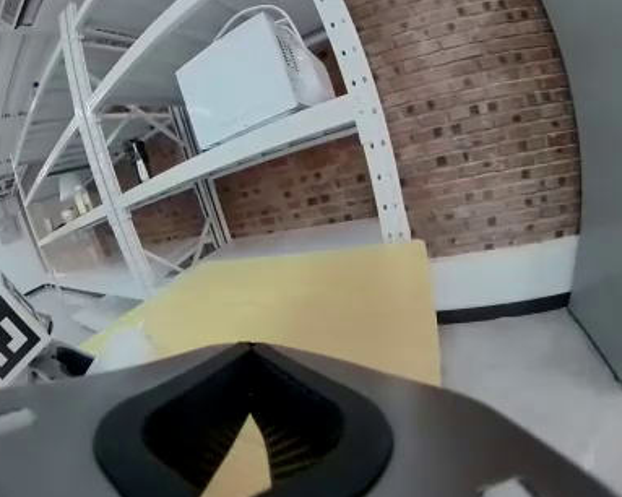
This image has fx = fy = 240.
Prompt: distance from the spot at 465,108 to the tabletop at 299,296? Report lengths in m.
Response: 0.989

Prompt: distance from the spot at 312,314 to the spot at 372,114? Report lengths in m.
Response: 0.351

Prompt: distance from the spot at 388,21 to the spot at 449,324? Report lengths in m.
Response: 1.337

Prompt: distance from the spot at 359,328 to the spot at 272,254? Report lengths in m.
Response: 0.736

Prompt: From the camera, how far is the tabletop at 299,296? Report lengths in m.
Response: 0.409

